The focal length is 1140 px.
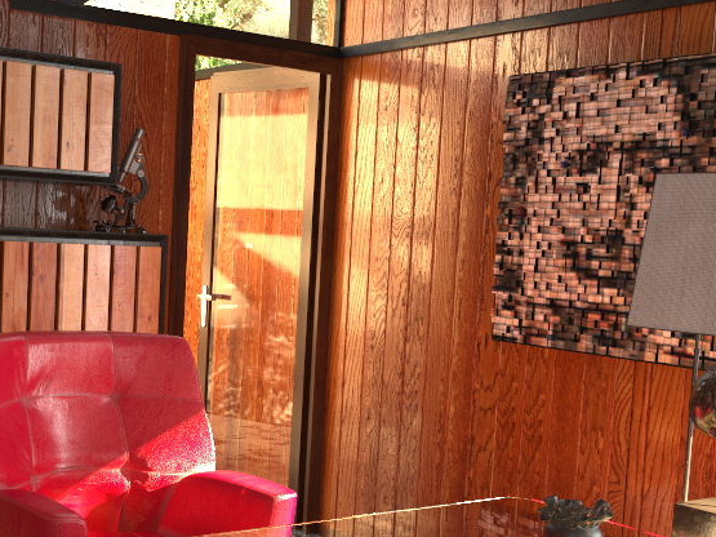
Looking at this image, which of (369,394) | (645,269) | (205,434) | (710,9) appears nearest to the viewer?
(645,269)

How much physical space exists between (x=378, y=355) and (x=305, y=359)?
0.39 meters

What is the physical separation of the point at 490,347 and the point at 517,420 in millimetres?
267

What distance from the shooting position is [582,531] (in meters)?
1.87

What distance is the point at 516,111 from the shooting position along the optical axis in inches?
149

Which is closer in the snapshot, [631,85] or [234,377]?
[631,85]

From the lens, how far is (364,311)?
4.46m

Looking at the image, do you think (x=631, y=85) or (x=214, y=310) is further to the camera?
(x=214, y=310)

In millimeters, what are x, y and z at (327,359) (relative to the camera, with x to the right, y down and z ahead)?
(-126, 369, 4629)

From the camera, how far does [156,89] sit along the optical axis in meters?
4.08

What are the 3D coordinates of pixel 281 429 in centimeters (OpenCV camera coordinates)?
(-32, 67, 474)

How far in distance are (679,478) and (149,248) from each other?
1.78m

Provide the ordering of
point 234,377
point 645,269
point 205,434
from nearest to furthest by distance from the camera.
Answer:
1. point 645,269
2. point 205,434
3. point 234,377

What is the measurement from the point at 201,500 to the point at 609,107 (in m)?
1.72

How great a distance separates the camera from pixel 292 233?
4.72 metres

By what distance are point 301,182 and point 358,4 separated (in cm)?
73

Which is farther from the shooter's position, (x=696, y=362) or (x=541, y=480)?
(x=541, y=480)

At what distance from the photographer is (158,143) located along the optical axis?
4.09 metres

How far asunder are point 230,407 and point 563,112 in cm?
207

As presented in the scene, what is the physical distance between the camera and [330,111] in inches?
180

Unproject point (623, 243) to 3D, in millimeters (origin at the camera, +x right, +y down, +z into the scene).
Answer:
(779, -71, 3468)

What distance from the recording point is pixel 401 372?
14.1 feet

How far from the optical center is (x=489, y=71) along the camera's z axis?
3.98 m
